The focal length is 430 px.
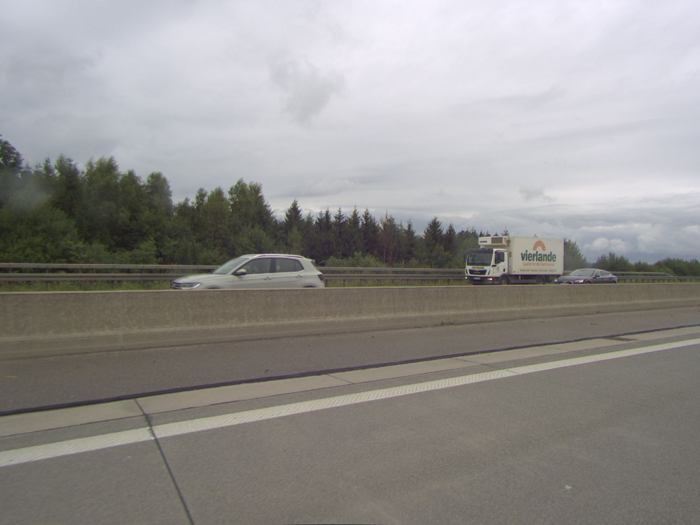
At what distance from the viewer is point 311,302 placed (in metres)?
8.63

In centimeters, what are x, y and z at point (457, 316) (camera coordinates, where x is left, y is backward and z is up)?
(-266, -1076, -128)

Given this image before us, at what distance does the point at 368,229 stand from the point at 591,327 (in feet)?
193

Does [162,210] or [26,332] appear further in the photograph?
[162,210]

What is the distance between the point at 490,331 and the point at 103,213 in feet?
148

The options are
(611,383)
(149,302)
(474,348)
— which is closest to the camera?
(611,383)

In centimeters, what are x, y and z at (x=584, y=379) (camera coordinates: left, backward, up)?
(-317, -596, -153)

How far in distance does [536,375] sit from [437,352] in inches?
68.7

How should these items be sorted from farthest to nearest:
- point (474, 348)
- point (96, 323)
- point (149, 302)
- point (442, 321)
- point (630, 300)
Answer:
point (630, 300)
point (442, 321)
point (474, 348)
point (149, 302)
point (96, 323)

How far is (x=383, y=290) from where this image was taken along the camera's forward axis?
9.64 metres

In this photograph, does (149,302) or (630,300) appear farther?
(630,300)

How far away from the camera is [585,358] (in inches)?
287

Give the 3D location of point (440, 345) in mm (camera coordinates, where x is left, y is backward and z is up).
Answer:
(-1634, -7852, -1451)

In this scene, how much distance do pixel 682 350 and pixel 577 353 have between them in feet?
7.51

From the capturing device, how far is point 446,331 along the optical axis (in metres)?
9.33

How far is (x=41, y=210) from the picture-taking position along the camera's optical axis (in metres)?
36.5

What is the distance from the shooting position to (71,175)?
1769 inches

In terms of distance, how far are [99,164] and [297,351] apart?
48486mm

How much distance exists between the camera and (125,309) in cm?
673

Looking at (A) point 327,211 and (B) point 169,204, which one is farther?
(A) point 327,211

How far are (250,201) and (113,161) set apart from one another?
50.7ft

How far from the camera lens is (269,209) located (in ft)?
201

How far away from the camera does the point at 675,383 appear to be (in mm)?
5839
